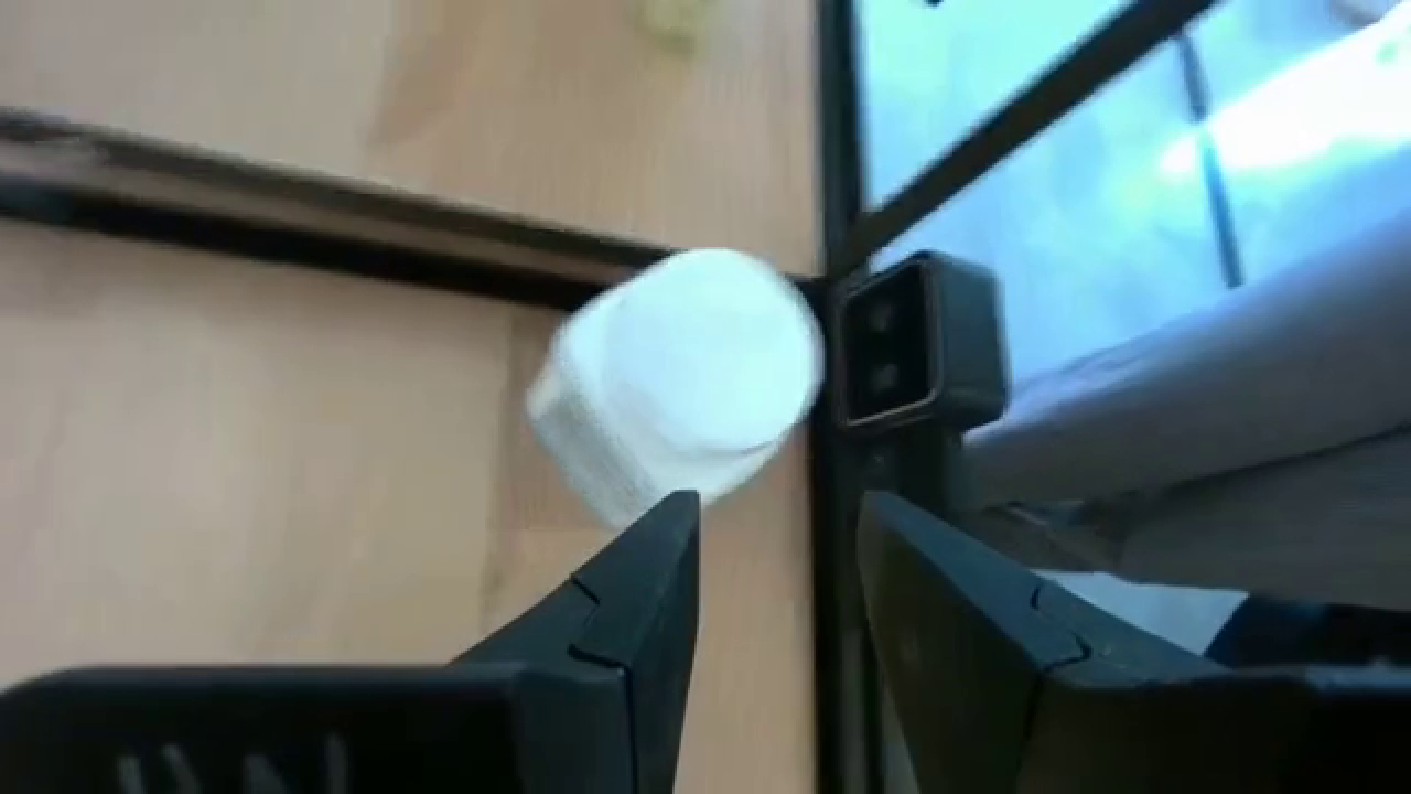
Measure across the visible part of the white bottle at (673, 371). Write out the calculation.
Actual span ≈ 4.6 cm
Opposite edges: (619, 285), (742, 479)
Span in pixels = √((742 − 619)² + (479 − 285)²) = 230 px
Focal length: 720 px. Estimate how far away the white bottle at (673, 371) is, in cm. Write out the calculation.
Distance = focal length × actual span ÷ span in pixels = 720 × 4.6 ÷ 230 = 14.4 cm
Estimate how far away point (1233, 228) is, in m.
1.688
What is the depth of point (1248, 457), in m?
0.590
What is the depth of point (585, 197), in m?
0.177
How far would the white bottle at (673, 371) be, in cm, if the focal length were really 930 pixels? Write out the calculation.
Distance = focal length × actual span ÷ span in pixels = 930 × 4.6 ÷ 230 = 18.6 cm
